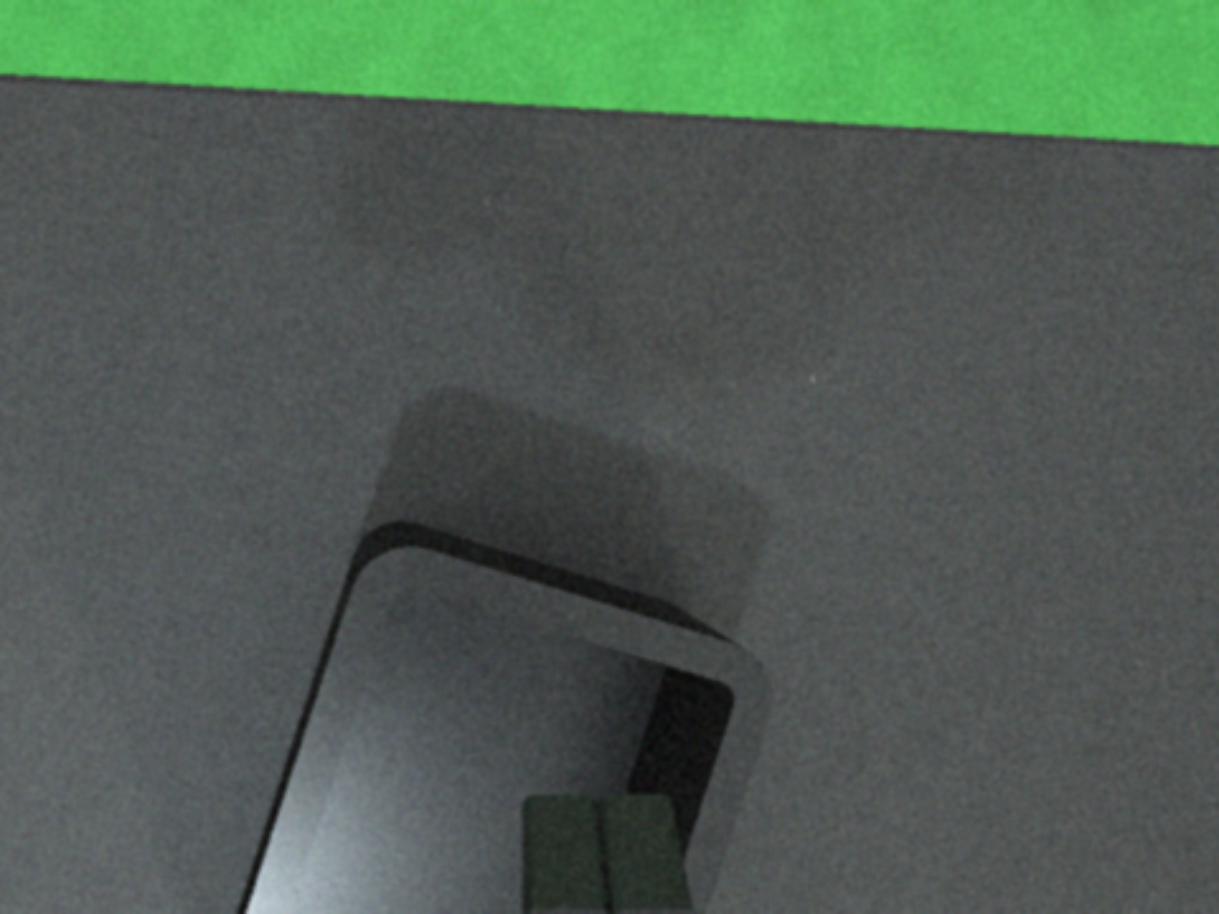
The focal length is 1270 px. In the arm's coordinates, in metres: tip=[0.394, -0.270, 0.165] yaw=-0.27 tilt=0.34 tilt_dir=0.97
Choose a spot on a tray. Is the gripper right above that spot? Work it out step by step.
Tray: pixel (496, 729)
Where the gripper would land: (480, 638)
Offset right in the picture ≈ 0.003 m
Offset up in the picture ≈ -0.019 m
Picture right, in the arm's axes = (cos(yaw), sin(yaw)) = (cos(-0.27), sin(-0.27)) = (0.964, -0.267)
Picture up, in the arm's axes = (-sin(yaw), cos(yaw)) = (0.267, 0.964)
Move = offset right · picture right + offset up · picture up = 0.003 · (0.964, -0.267) + (-0.019) · (0.267, 0.964) = (-0.002, -0.019) m
Target = tip + move = (0.394, -0.270) + (-0.002, -0.019) = (0.392, -0.289) m
Length of the move = √((-0.002)² + (-0.019)²) = 0.019 m
Lined up (within 0.02 m)? 0.019 < 0.02, so yes
